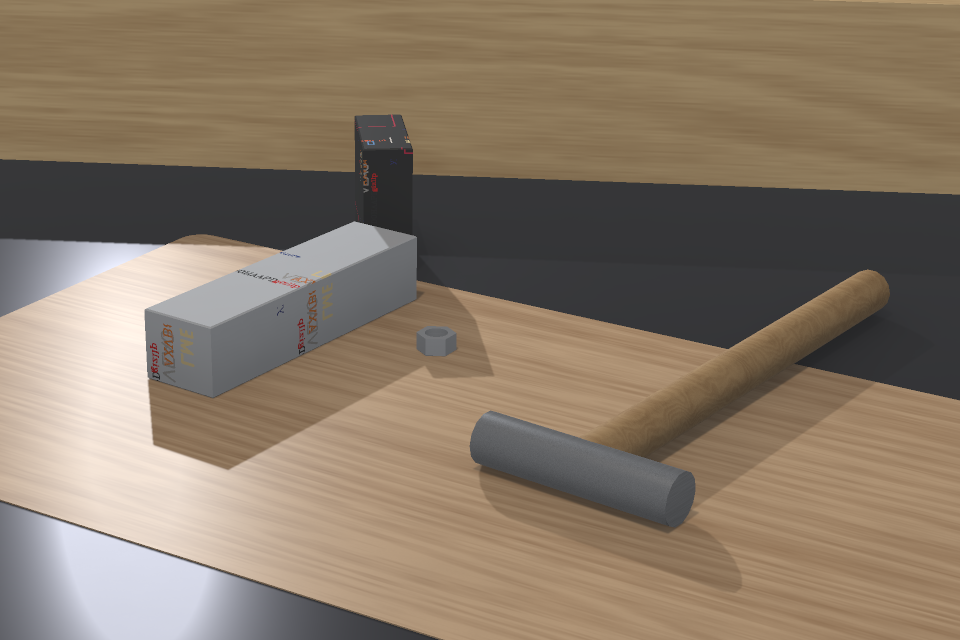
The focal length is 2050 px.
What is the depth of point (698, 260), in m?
1.280
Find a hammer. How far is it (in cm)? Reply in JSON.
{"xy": [669, 414], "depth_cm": 100.5}
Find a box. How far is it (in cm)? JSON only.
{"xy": [279, 308], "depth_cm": 109.6}
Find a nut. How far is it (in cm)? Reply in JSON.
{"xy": [436, 341], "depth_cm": 112.2}
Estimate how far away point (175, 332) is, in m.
1.067
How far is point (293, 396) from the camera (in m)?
1.071
